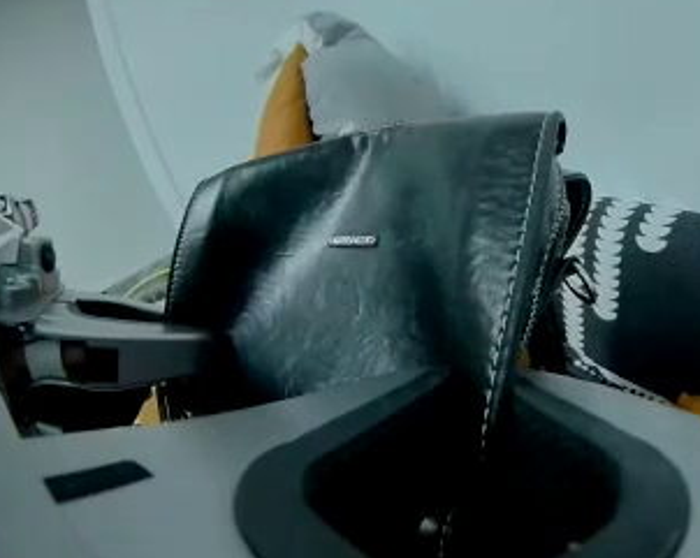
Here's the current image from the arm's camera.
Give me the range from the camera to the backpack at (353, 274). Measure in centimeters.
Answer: Roughly 13.3 cm
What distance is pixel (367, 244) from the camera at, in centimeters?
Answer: Roughly 12.9 cm
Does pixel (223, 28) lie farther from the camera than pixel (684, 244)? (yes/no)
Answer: Yes
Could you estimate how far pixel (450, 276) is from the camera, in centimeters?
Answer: Roughly 10.7 cm
